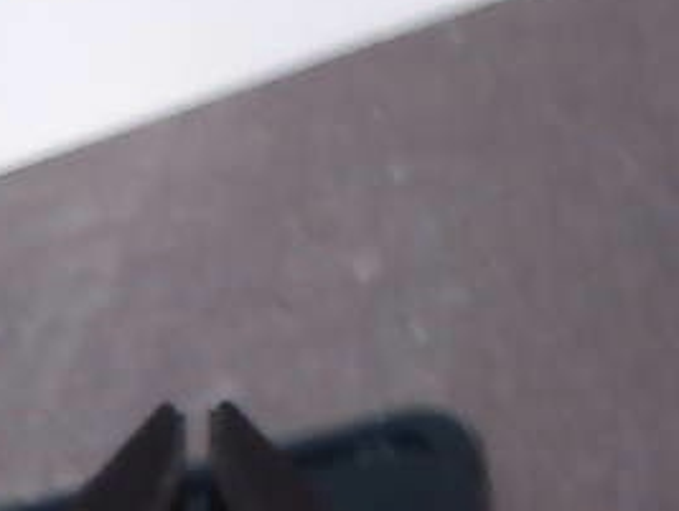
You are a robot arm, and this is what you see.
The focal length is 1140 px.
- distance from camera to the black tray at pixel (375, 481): 16.1 in
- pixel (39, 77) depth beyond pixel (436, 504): 15.9 in
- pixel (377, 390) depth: 17.9 in
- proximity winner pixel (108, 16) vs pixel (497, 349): pixel (497, 349)
